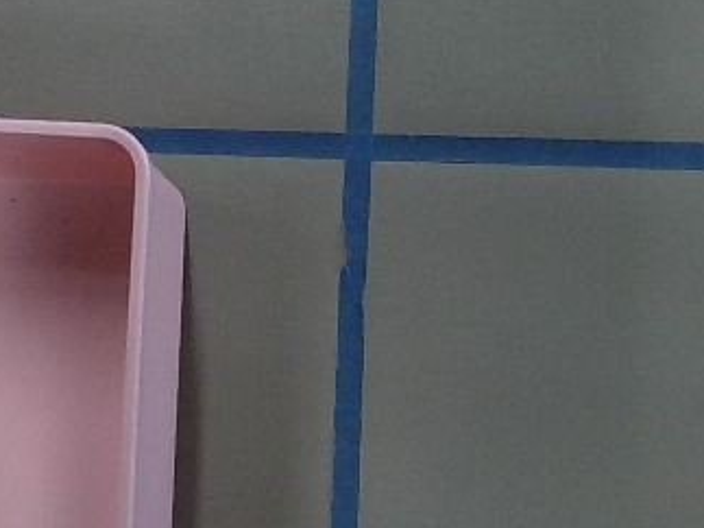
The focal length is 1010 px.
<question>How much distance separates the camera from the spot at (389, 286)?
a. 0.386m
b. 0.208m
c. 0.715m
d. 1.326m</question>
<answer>a.</answer>
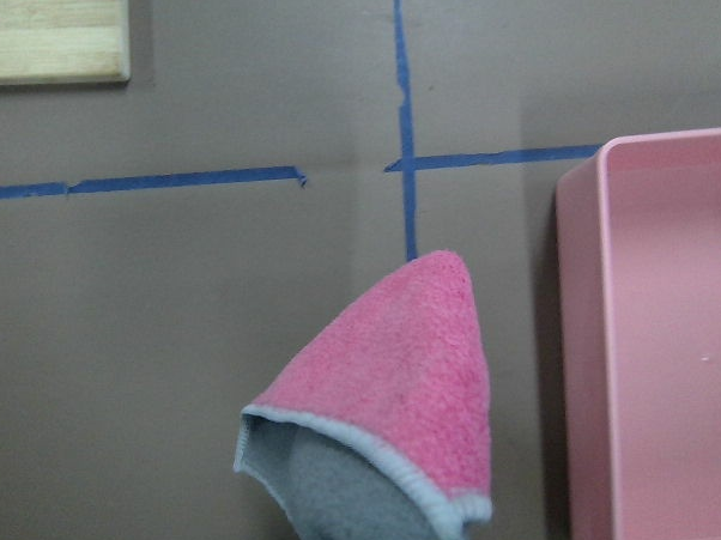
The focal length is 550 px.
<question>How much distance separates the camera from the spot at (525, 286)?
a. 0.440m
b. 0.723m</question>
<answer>a.</answer>
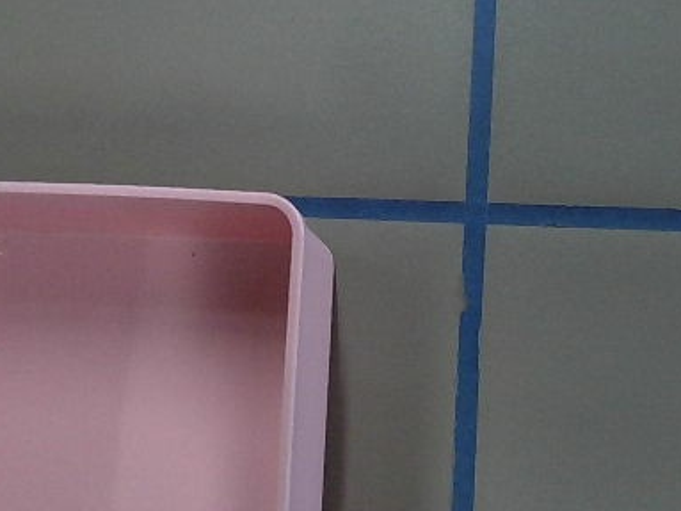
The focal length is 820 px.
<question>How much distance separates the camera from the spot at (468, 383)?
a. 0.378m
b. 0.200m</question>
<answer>a.</answer>
